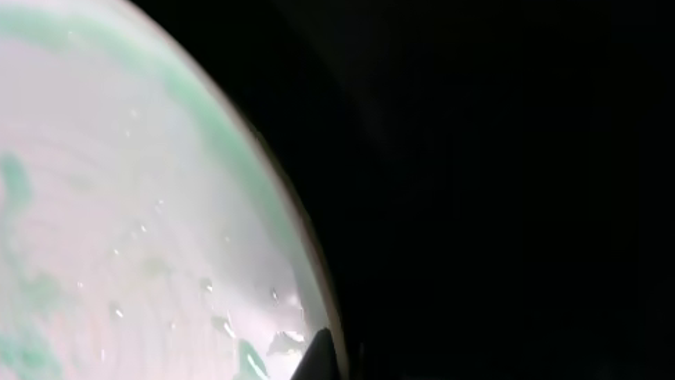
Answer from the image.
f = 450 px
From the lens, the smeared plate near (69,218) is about 112 mm away.
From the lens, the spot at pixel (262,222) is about 98 mm away.
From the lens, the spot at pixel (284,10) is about 92 mm away.
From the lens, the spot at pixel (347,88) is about 92 mm away.
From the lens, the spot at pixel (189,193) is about 101 mm away.
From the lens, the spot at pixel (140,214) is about 105 mm away.
